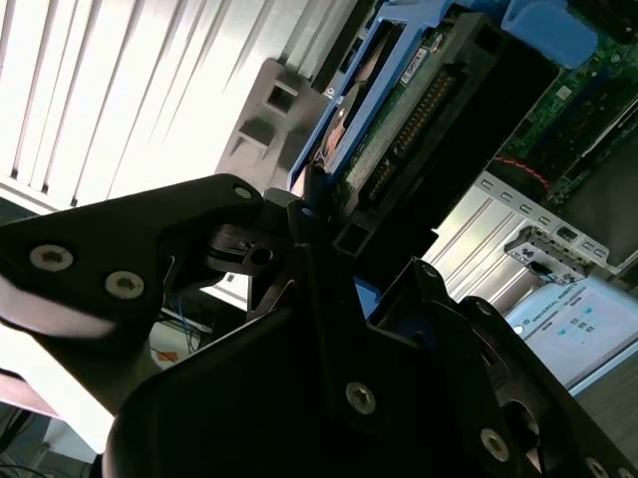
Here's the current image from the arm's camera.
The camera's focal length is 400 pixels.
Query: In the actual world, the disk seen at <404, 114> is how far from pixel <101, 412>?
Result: 104mm
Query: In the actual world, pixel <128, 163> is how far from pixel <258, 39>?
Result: 231mm
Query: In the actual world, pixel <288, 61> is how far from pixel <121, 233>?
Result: 412mm
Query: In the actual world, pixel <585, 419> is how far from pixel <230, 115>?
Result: 458mm
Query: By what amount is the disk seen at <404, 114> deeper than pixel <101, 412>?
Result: 56mm
